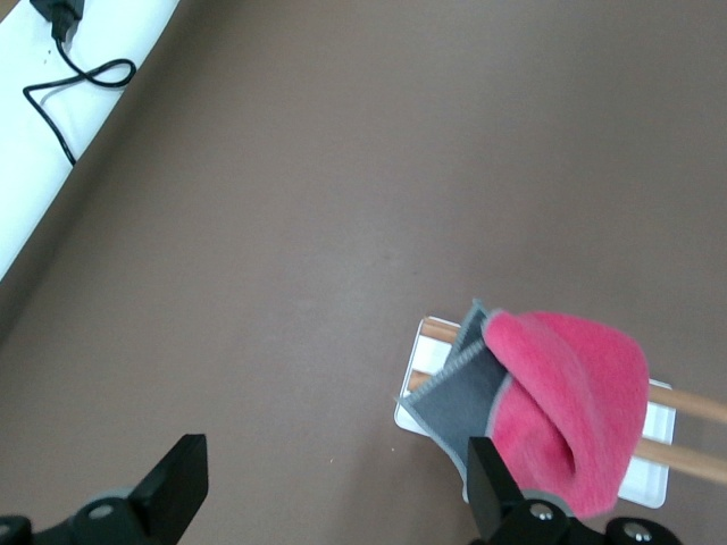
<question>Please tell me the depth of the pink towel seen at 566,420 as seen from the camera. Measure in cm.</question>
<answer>22.5</answer>
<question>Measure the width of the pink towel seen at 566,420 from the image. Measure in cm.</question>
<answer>9.2</answer>
